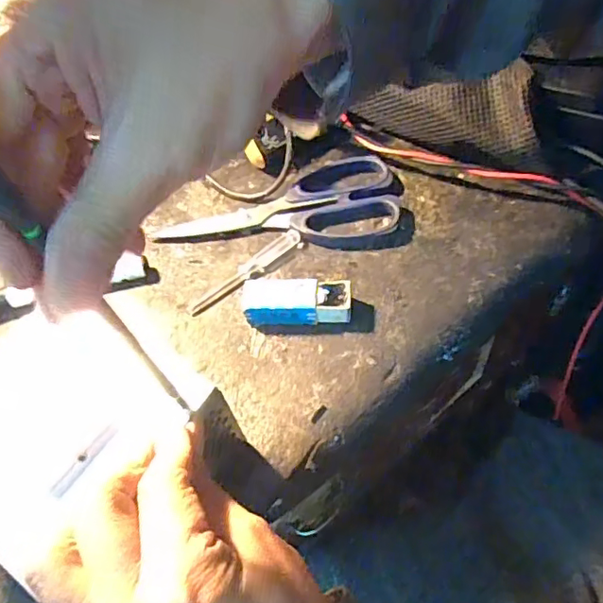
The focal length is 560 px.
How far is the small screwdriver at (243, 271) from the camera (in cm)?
38.1
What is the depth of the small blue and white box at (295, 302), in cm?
35.5
